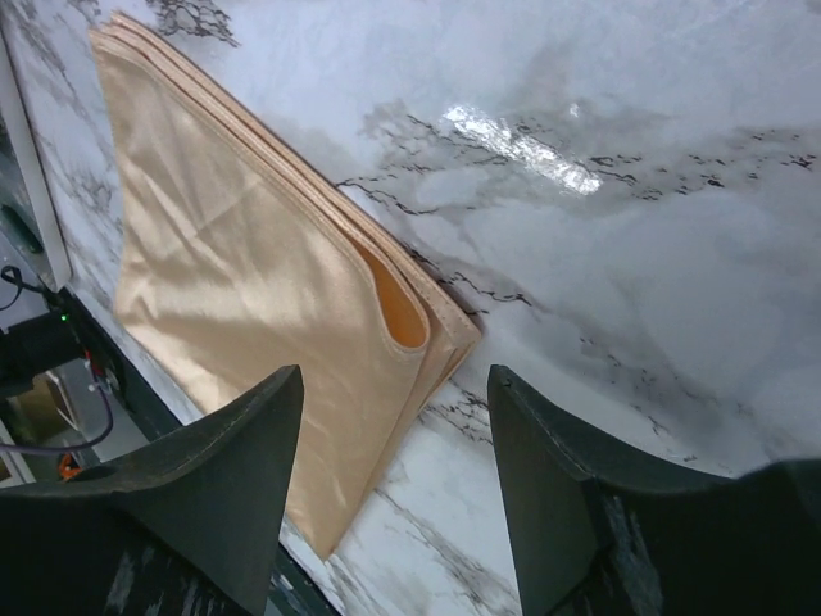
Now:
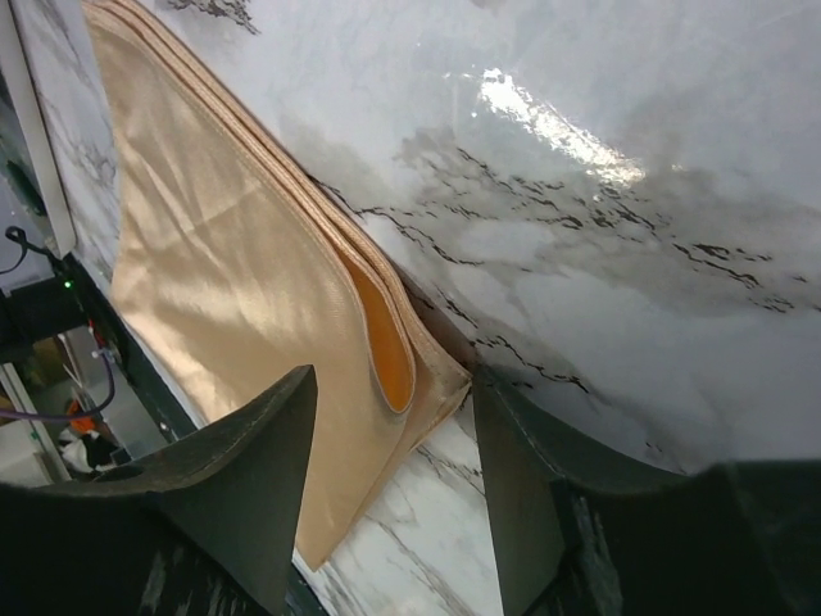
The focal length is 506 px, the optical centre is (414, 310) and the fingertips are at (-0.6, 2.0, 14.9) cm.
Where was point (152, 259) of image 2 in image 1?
[153, 271]
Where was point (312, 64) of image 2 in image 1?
[286, 65]
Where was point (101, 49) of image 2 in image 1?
[106, 72]
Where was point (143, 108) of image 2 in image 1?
[144, 124]
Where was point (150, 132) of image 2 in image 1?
[152, 146]
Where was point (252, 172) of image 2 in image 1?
[252, 168]
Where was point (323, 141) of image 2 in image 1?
[300, 130]
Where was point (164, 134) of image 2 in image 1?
[166, 145]
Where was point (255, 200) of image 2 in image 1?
[256, 195]
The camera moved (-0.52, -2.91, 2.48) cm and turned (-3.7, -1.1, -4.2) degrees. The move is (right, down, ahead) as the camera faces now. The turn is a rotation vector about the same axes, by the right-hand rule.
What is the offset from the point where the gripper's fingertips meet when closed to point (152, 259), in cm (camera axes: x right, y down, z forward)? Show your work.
Match in image 1: (153, 271)
Lens distortion: small
With the camera's turn undone = (153, 271) rotated by (3.7, 1.1, 4.2) degrees = (168, 220)
Shift in y = 220 − 259 = -39 px
Pixels from centre = 220 − 310 = -90 px
Depth = (focal length × move down − pixels from centre × move ahead) ÷ shift = (506 × (-2.91) − (-90) × 2.48) ÷ (-39) = (-1472.46 − (-223.2)) ÷ (-39) = -1249.26 ÷ (-39) = 32.0 cm
Right of the camera ≈ -16.7 cm
Down from the camera ≈ -3.3 cm
From the fingertips = (right, down, depth) − fingertips = (-16.7, -3.3, 32.0) − (-0.6, 2.0, 14.9) = (-16.1, -5.3, 17.1) cm
Would the fingertips close on that exact spot? no
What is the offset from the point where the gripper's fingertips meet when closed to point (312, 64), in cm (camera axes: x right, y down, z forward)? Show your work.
Match in image 1: (286, 65)
Lens distortion: small
With the camera's turn undone = (286, 65) rotated by (3.7, 1.1, 4.2) degrees = (312, 16)
Shift in y = 16 − 64 = -48 px
Pixels from centre = 16 − 310 = -294 px
Depth = (focal length × move down − pixels from centre × move ahead) ÷ shift = (506 × (-2.91) − (-294) × 2.48) ÷ (-48) = (-1472.46 − (-729.12)) ÷ (-48) = -743.34 ÷ (-48) = 15.5 cm
Right of the camera = (x − centre x) × depth ÷ focal length = (312 − 414) × 15.5 ÷ 506 = -3.1 cm
Down from the camera = (y − centre y) × depth ÷ focal length = (64 − 310) × 15.5 ÷ 506 = -7.5 cm
From the fingertips = (right, down, depth) − fingertips = (-3.1, -7.5, 15.5) − (-0.6, 2.0, 14.9) = (-2.5, -9.5, 0.6) cm
Would the fingertips close on that exact spot? no
